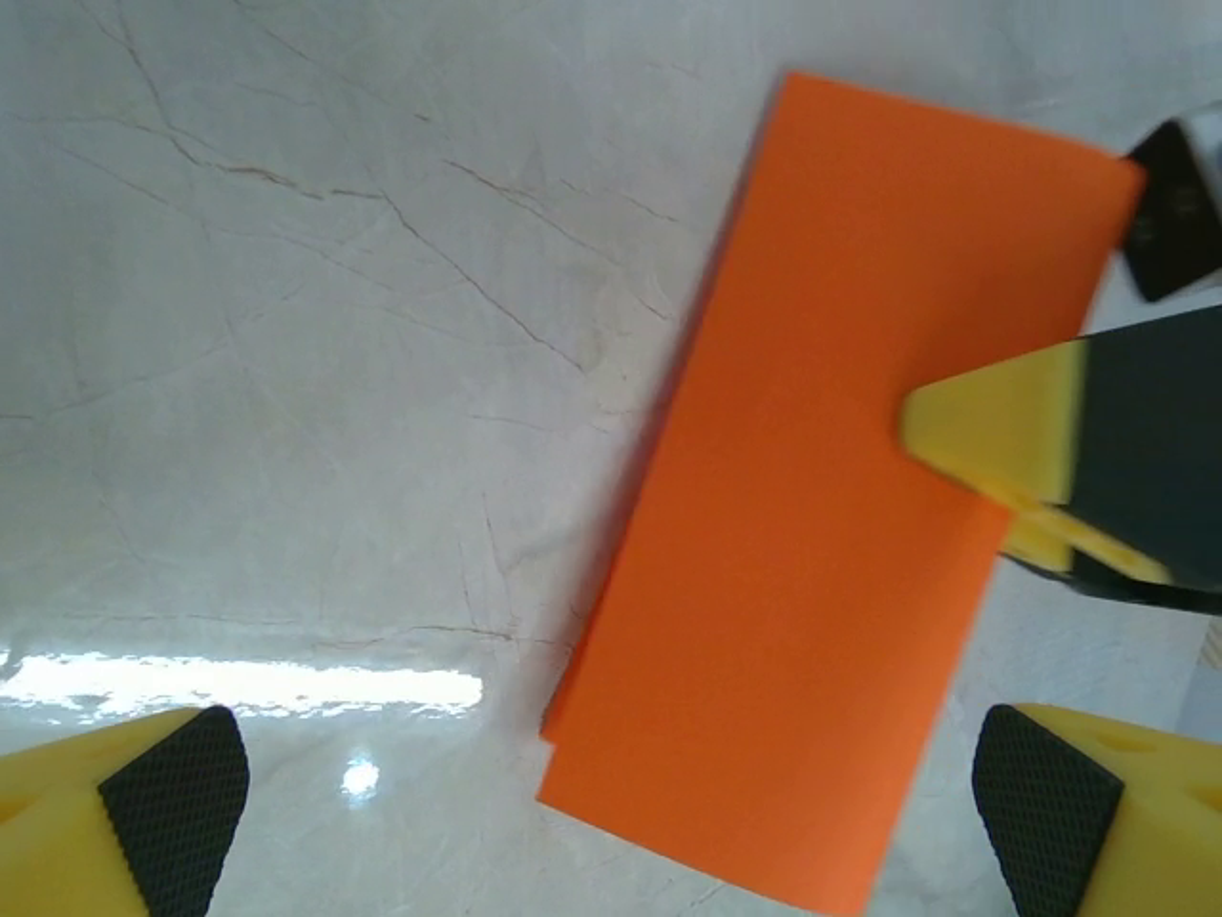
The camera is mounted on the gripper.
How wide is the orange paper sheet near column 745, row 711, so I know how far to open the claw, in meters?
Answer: Looks like 0.087 m.
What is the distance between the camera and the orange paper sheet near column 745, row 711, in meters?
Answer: It's about 0.186 m away.
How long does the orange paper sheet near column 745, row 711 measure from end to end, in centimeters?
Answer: I'd put the orange paper sheet near column 745, row 711 at 20.4 cm.
